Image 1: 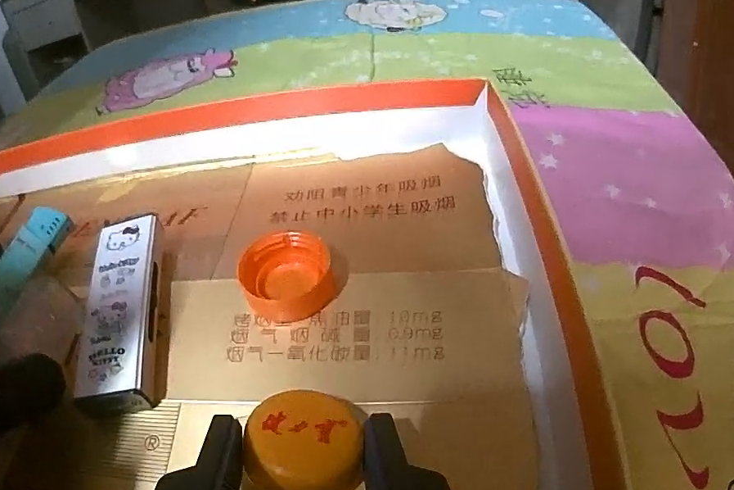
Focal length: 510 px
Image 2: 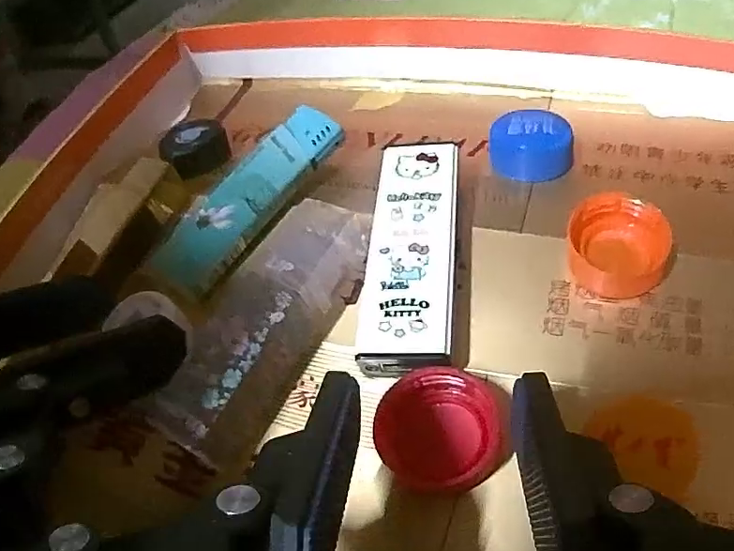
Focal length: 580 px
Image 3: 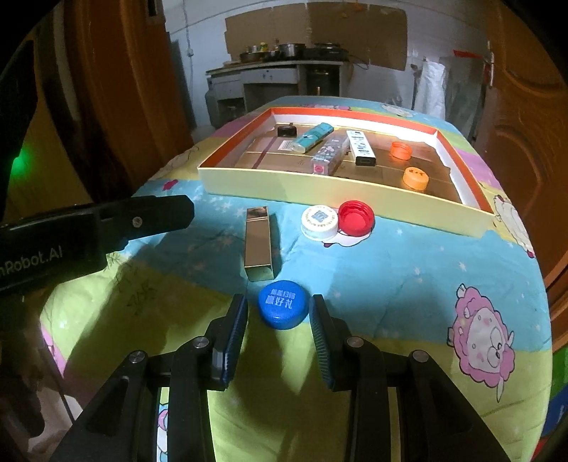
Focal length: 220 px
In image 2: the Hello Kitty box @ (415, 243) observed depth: 6.4 in
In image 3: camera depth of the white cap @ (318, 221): 6.6 in
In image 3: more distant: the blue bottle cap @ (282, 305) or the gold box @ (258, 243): the gold box
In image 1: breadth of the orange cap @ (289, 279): 1.2 in
